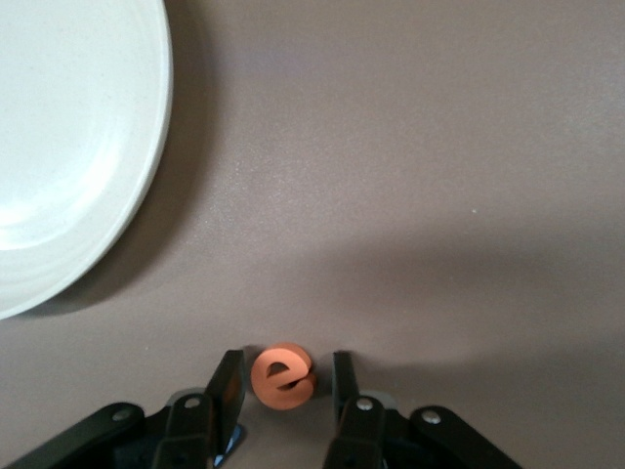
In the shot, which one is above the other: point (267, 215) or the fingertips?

point (267, 215)

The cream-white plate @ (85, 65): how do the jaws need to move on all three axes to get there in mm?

left by 91 mm; up by 134 mm; forward by 19 mm

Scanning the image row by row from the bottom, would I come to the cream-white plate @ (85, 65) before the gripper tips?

no

